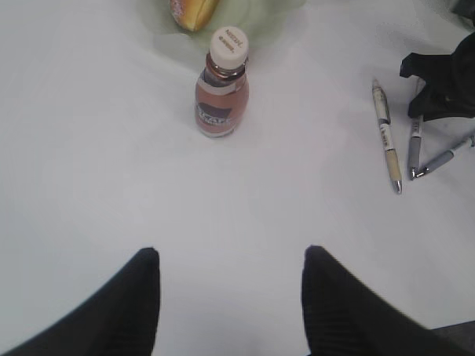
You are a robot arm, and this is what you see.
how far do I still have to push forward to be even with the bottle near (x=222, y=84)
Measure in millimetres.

259 mm or so.

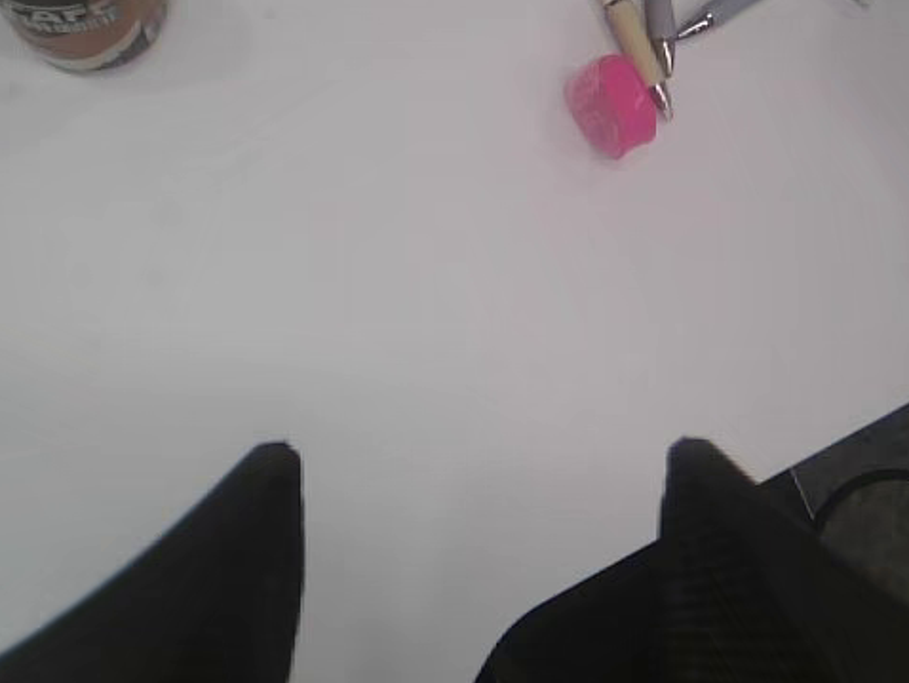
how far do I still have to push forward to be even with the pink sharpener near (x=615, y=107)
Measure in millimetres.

258 mm or so.

